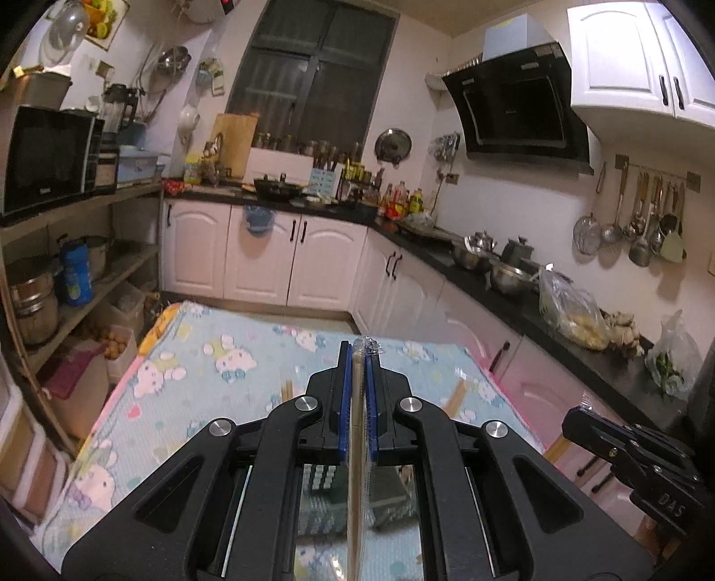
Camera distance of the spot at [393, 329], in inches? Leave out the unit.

50.4

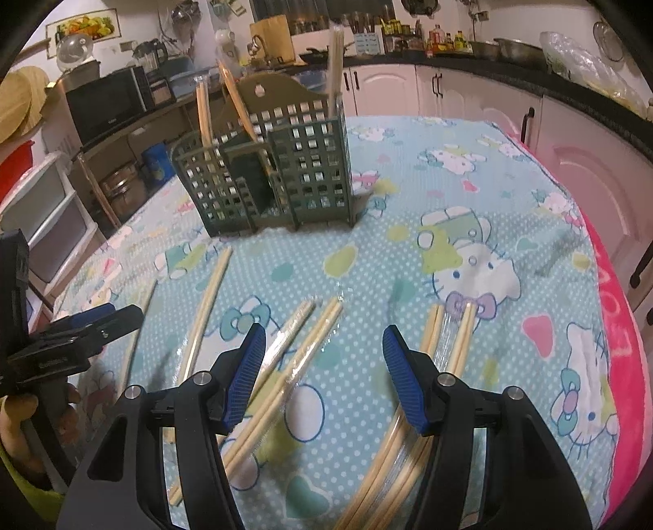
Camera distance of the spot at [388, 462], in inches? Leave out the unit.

4.0

